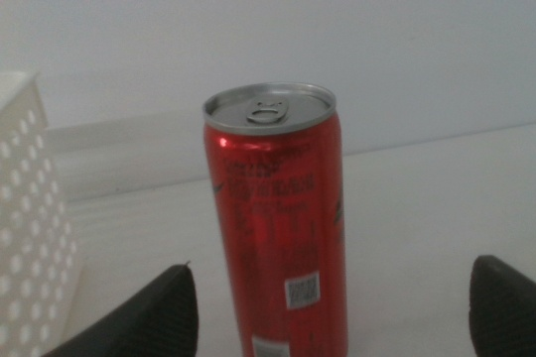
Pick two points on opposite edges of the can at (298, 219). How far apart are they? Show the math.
Real size ≈ 5.1 cm
Edge pixels: (219, 223), (344, 218)
Size in the image = √((344 - 219)² + (223 - 218)²) = 125 px
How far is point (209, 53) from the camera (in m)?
0.392
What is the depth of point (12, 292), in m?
0.221
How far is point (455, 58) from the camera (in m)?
0.442
